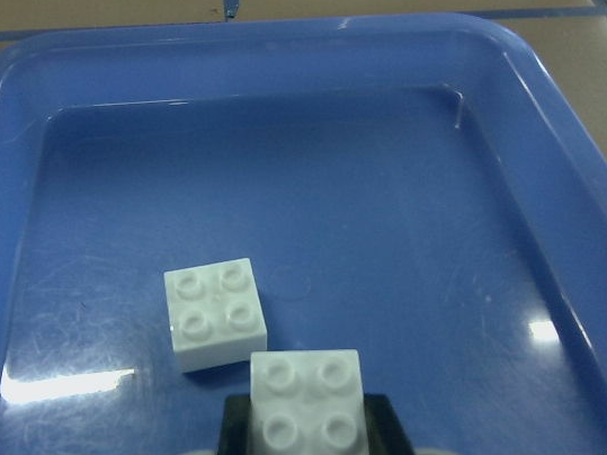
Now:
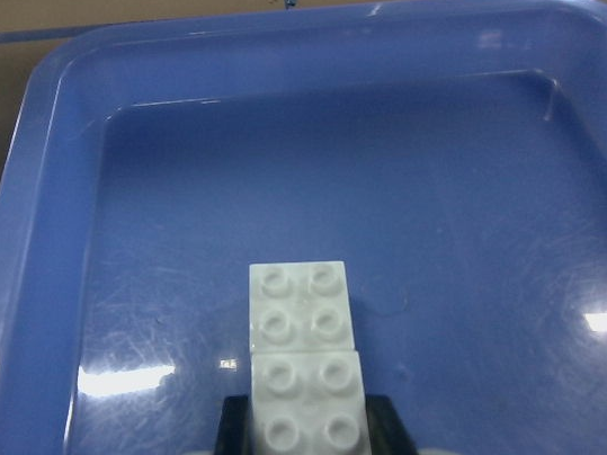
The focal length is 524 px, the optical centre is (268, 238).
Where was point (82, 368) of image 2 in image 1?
[10, 350]
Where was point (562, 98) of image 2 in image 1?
[466, 109]
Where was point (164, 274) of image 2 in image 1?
[93, 262]
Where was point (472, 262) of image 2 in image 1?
[371, 255]
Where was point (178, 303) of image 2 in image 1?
[103, 288]
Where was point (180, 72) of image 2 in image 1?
[118, 77]
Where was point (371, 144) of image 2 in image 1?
[291, 148]
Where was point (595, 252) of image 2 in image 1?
[479, 247]
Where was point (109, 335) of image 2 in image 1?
[38, 316]
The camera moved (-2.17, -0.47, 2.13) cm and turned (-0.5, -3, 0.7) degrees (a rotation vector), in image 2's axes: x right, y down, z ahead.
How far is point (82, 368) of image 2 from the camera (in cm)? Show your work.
In image 1: (10, 350)
Lens distortion: small
Without the rotation = (10, 350) rotated by (0.5, 3, -0.7) degrees = (45, 346)
Parallax in x = 45 − 82 = -37 px
Pixels from centre = 45 − 268 = -223 px
Depth = (focal length × move right − pixels from centre × move ahead) / parallax = (524 × (-2.17) − (-223) × 2.13) / (-37) = (-1137.08 − (-474.99)) / (-37) = -662.09 / (-37) = 17.9 cm
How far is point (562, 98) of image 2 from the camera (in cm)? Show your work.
In image 1: (466, 109)
Lens distortion: small
Without the rotation = (466, 109) rotated by (0.5, 3, -0.7) degrees = (497, 99)
Parallax in x = 497 − 562 = -65 px
Pixels from centre = 497 − 268 = 229 px
Depth = (focal length × move right − pixels from centre × move ahead) / parallax = (524 × (-2.17) − 229 × 2.13) / (-65) = (-1137.08 − 487.77) / (-65) = -1624.85 / (-65) = 25.0 cm
